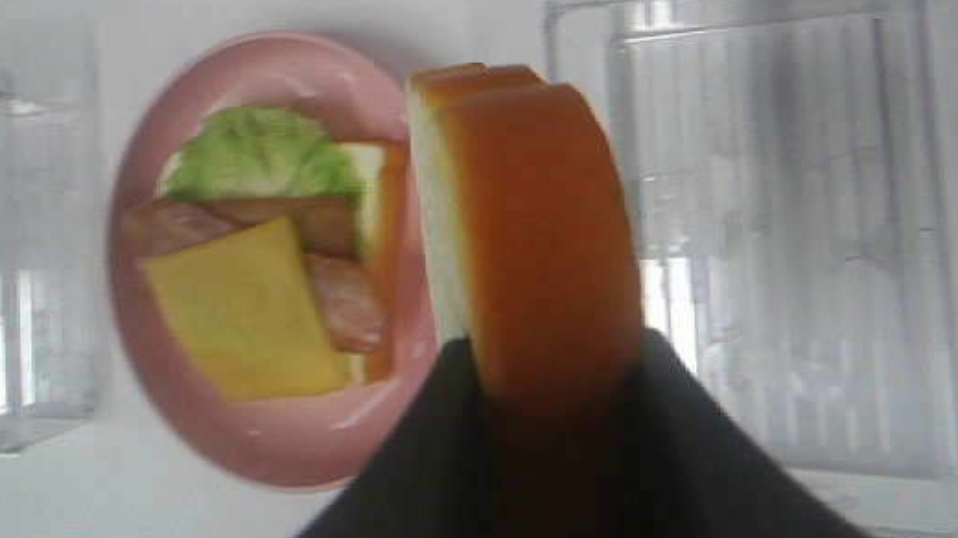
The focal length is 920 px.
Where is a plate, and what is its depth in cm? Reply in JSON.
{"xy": [280, 443], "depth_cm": 43.6}
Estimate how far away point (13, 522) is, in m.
0.522
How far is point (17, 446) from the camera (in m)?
0.461
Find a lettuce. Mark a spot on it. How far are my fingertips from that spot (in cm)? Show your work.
Where the fingertips would meet: at (537, 401), depth ≈ 12.0 cm
Lettuce: at (251, 150), depth ≈ 42.8 cm
Ahead = object depth - fingertip depth = 42.8 - 12.0 = 30.8 cm
Right of the fingertips ≈ -13.2 cm
Down from the fingertips ≈ -3.7 cm
Straight-line distance = √(ahead² + right² + down²) = √(30.8² + (-13.2)² + (-3.7)²) = 33.7 cm
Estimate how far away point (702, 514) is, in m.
0.077
